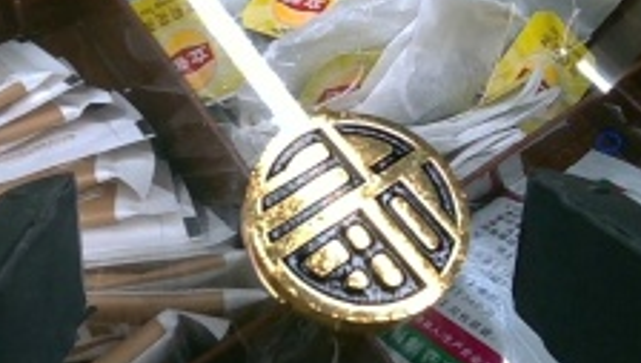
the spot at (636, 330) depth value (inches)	3
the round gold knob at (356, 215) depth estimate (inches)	4
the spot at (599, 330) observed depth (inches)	3
